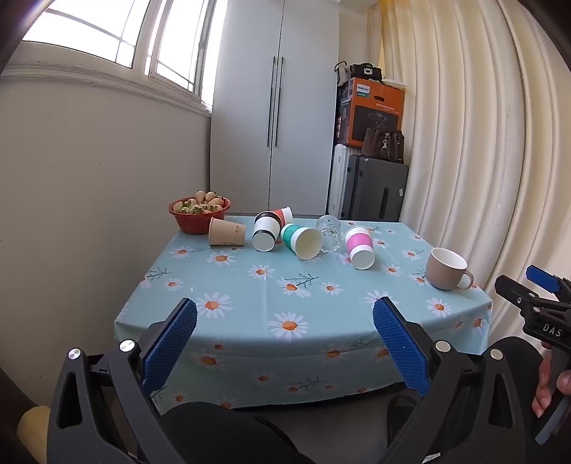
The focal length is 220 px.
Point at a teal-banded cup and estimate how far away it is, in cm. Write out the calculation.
Location: (304, 240)
Endpoints: (282, 238), (321, 246)
Size in the image = sqrt((321 - 282)^2 + (246 - 238)^2) = 40 px
Physical size ≈ 9.6 cm
Depth = focal length * physical size / size in the image = 220 * 9.6 / 40 = 52.8 cm
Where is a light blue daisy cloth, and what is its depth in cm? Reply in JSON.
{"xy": [286, 329], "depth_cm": 31.0}
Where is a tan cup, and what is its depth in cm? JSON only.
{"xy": [446, 266], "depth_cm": 37.1}
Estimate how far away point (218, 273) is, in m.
0.428
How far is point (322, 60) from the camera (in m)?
1.356
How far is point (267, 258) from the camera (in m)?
0.498
